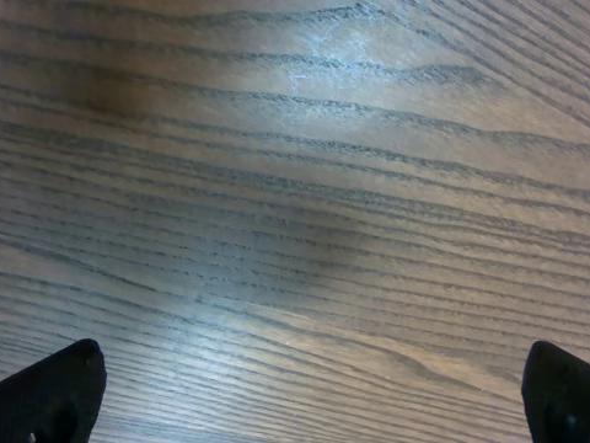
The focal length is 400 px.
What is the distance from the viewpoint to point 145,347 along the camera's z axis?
0.557 feet

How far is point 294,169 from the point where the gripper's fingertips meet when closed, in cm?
7.7

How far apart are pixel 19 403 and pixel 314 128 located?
11.5cm

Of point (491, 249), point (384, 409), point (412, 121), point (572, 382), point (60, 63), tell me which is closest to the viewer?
point (572, 382)

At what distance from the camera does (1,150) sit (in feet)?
0.44

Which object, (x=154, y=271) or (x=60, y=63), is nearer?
(x=60, y=63)

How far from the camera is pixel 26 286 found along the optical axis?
15.2 centimetres

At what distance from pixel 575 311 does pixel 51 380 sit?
0.749ft

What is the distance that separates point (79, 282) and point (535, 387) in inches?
6.01

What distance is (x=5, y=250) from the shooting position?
0.480ft

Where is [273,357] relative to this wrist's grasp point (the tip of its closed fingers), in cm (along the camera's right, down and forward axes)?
(-1.2, 2.8, 8.6)

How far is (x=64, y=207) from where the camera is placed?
0.14 metres

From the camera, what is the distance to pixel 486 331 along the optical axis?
0.640 ft

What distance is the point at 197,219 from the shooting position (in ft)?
0.50

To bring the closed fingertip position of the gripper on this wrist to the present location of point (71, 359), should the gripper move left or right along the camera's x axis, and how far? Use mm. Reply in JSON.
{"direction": "left", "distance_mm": 47}

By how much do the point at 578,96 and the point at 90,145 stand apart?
187mm

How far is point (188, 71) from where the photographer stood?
134 mm

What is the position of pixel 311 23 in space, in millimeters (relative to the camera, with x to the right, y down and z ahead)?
(6, -66, 133)

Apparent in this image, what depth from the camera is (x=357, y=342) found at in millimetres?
185

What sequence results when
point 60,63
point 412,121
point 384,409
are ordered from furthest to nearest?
point 384,409
point 412,121
point 60,63

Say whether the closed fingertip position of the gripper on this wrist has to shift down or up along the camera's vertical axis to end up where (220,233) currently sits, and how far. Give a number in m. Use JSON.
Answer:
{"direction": "up", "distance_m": 0.029}

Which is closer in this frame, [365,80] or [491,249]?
[365,80]

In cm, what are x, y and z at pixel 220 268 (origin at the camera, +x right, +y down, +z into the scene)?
(-3.0, 1.9, 16.2)

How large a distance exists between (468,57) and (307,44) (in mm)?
60

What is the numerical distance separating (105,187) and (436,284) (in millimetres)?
143

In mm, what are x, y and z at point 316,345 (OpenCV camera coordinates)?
(10, 57, 183)

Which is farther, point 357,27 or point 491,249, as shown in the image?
point 491,249
